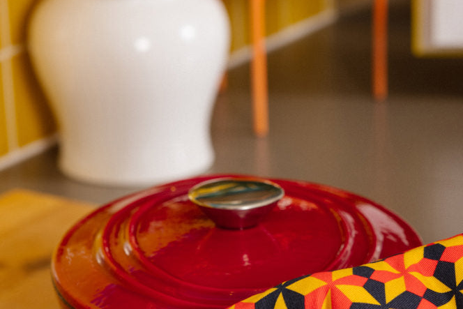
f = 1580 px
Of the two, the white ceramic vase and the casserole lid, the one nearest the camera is the casserole lid.
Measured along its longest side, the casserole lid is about 189 millimeters.
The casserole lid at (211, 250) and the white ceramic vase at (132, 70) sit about 600 millimeters from each other.
